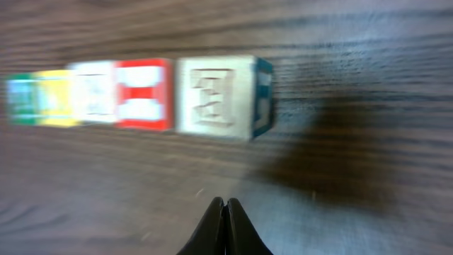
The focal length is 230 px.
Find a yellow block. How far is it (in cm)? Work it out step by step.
Location: (52, 80)
Edges: (53, 70), (59, 126)
Apparent size = sqrt((59 - 53)^2 + (126 - 70)^2) = 56 px
True size: about 3.0 cm
Distance = focal length * true size / apparent size = 230 * 3.0 / 56 = 12.3 cm
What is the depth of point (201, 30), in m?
0.12
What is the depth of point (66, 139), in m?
0.17
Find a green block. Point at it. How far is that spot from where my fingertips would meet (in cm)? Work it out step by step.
Where the fingertips would meet: pixel (223, 210), depth: about 9.5 cm
Green block: pixel (21, 86), depth: about 13.3 cm
Ahead = object depth - fingertip depth = 13.3 - 9.5 = 3.8 cm
Right of the fingertips: about -11.8 cm
Down from the fingertips: about -5.8 cm
Straight-line distance = sqrt(ahead^2 + right^2 + down^2) = sqrt(3.8^2 + (-11.8)^2 + (-5.8)^2) = 13.7 cm
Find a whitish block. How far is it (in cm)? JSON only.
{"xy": [224, 102], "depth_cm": 8.3}
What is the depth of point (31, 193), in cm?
20.0
